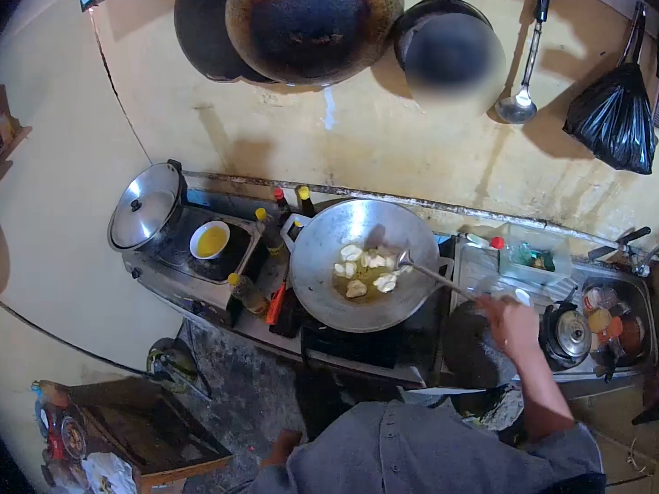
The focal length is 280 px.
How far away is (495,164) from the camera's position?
22.85 inches

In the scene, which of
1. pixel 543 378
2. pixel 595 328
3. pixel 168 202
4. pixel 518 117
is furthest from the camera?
pixel 168 202

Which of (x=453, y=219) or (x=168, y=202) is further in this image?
(x=168, y=202)

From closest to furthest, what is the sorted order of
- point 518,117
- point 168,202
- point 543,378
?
point 543,378, point 518,117, point 168,202

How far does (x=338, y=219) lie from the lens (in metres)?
0.83

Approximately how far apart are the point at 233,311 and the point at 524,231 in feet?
3.15

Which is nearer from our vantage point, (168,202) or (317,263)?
(317,263)

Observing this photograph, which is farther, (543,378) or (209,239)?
(209,239)

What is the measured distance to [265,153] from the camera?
0.83 m

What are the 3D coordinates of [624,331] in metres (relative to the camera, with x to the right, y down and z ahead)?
(1.060, 0.349, 0.524)

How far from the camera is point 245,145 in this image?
831mm

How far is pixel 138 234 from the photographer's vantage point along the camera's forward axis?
898 millimetres

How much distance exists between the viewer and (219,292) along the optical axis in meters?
0.84

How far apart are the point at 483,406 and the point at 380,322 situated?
0.68m

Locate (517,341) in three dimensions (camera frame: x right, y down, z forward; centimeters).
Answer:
(27.5, 14.9, 32.4)

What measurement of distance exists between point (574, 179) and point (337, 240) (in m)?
0.73

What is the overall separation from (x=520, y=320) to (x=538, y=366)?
0.271 feet

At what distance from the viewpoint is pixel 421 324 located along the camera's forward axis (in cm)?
75.2

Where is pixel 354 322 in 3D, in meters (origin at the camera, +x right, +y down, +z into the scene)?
(0.060, 0.196, 0.689)

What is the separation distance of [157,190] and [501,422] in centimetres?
169.8

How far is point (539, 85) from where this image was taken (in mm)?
345

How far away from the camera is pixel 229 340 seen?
151.7 centimetres

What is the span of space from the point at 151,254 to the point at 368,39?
3.304 ft
